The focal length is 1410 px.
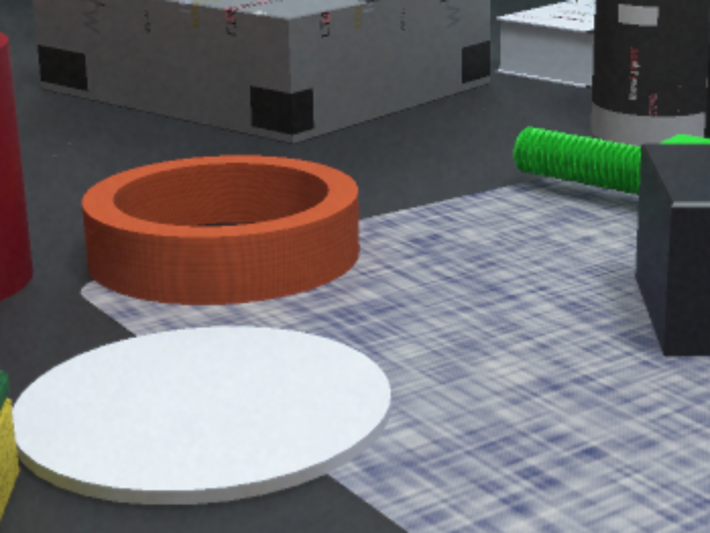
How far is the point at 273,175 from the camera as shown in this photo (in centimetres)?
54.5

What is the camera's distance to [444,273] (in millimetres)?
497

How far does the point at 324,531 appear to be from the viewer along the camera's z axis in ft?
1.11

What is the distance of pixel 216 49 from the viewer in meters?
0.68

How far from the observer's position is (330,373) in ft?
1.35

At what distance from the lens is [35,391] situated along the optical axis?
0.41 metres

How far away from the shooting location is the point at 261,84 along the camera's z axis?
0.67m

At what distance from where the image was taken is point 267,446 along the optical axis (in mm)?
370

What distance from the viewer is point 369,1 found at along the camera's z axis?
68.3cm
